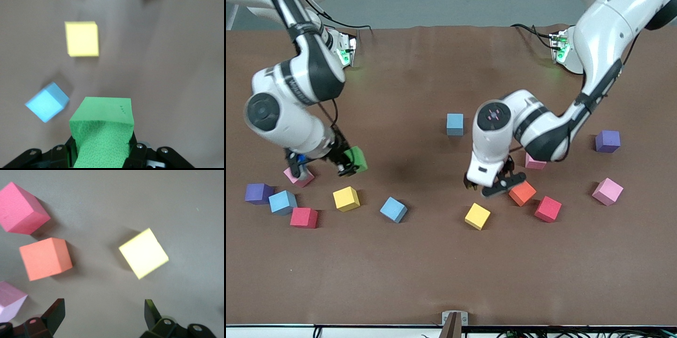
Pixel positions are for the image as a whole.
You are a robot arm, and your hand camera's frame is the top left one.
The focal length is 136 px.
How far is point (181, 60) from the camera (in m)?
0.356
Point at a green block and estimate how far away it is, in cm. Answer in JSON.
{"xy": [103, 134], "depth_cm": 12.2}
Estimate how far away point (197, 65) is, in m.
0.362
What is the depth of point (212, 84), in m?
0.379
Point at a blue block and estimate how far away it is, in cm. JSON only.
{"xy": [47, 102], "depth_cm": 30.7}
